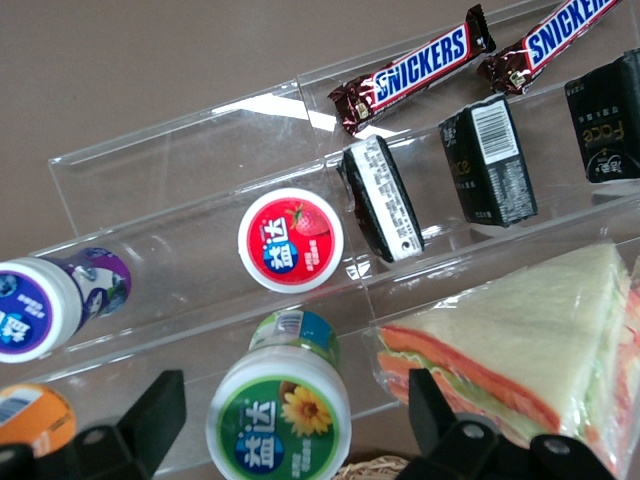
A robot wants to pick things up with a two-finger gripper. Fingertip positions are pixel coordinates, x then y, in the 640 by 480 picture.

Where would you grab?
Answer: [[429, 186], [533, 159]]

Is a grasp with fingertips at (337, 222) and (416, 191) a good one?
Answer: No

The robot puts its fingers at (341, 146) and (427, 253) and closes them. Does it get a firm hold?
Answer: Yes

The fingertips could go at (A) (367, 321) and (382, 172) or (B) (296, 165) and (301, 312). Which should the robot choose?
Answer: B

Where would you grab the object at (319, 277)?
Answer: [[252, 189], [338, 290]]

